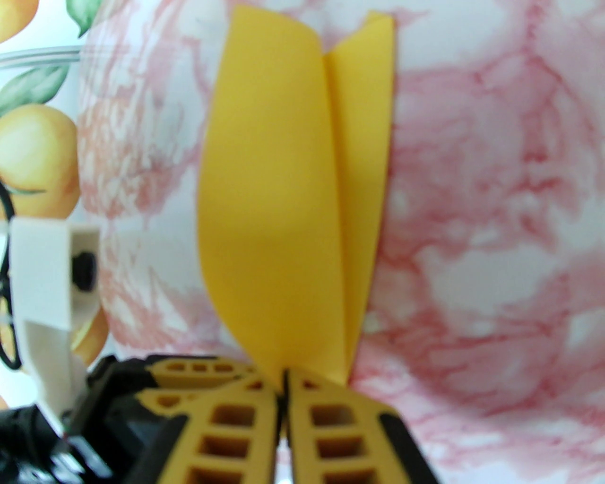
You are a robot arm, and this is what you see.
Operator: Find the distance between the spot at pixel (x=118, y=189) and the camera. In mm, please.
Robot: 277 mm
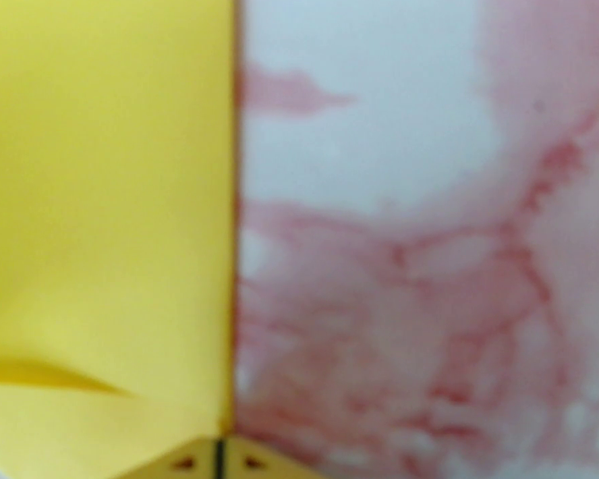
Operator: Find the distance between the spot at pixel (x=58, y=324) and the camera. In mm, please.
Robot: 92 mm
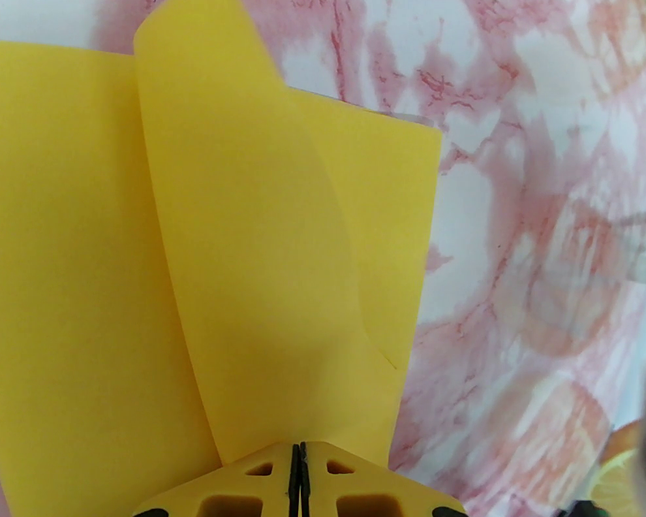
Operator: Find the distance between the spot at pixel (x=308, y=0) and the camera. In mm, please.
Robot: 75 mm
